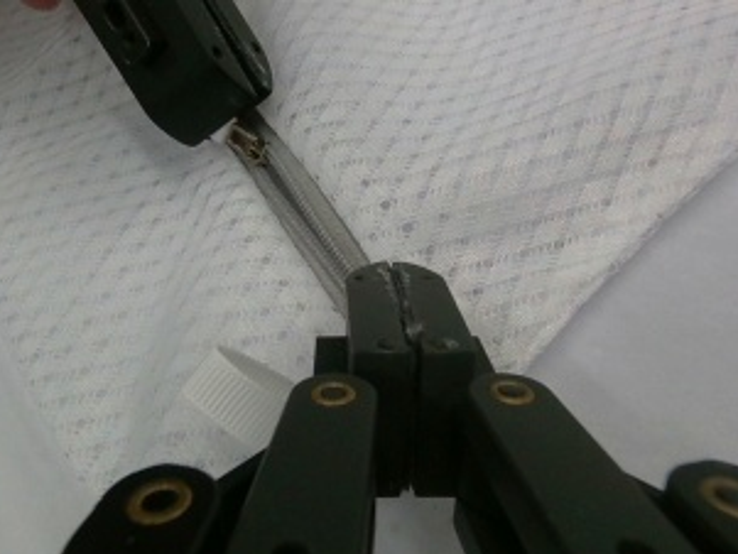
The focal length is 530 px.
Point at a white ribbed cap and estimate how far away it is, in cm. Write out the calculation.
Location: (234, 390)
Endpoints: (218, 425), (258, 364)
Size in the image = √((258 - 218)² + (425 - 364)²) = 73 px
Actual size ≈ 1.3 cm
Depth = focal length × actual size / size in the image = 530 × 1.3 / 73 = 9.4 cm
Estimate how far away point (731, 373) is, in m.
0.093
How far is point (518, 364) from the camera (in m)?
0.099
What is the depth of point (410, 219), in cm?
11.4
